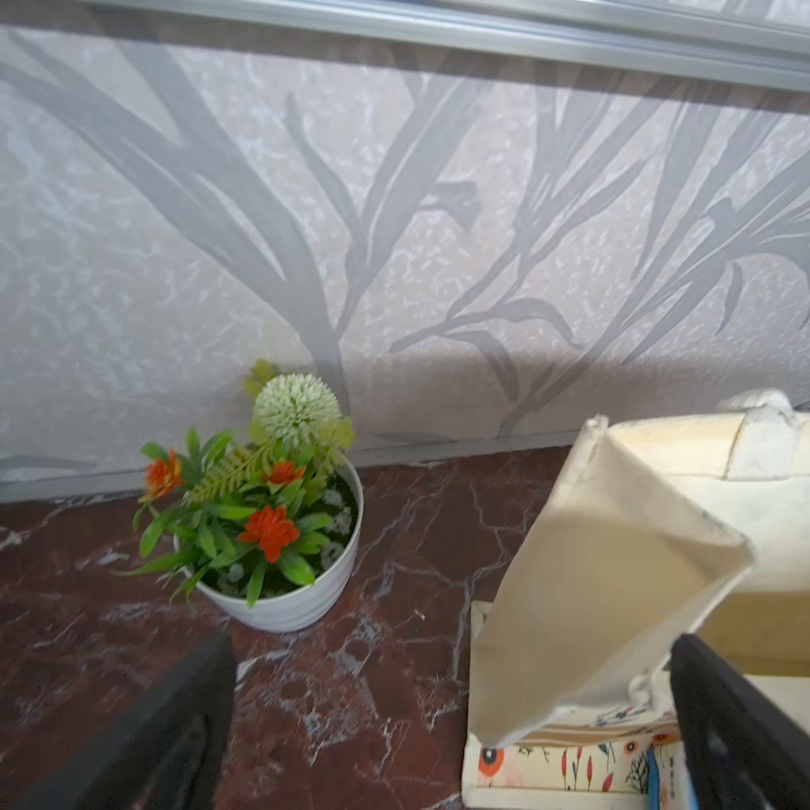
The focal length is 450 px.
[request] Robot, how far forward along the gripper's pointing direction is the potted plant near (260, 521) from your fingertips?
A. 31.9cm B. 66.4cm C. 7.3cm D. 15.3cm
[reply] D
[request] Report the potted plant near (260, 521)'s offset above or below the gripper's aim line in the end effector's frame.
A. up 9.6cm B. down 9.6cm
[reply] B
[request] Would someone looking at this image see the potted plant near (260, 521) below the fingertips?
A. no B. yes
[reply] A
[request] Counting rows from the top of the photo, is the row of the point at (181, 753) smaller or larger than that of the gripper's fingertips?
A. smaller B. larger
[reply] B
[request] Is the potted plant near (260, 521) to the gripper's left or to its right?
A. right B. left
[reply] B
